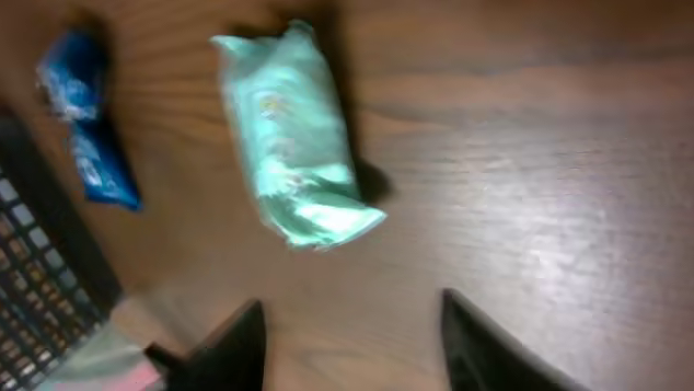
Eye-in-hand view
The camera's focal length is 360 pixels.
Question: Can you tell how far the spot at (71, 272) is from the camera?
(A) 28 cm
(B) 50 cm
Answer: (B)

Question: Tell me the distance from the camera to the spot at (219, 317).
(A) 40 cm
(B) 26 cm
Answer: (A)

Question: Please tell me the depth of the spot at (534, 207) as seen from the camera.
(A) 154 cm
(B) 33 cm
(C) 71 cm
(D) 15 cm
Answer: (D)

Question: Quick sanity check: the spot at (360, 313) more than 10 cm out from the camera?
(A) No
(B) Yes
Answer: (B)

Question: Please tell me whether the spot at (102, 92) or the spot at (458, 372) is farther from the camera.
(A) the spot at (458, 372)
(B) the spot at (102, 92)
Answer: (B)

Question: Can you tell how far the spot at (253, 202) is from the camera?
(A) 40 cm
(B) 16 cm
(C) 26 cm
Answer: (C)

